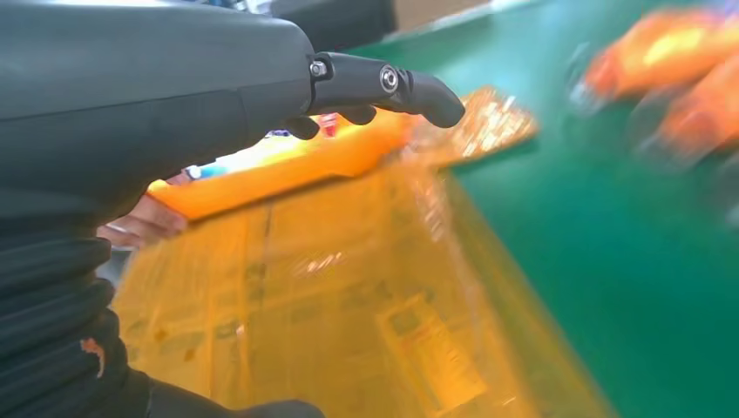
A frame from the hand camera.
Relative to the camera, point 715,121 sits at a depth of 268 mm.
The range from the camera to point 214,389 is 239 mm.
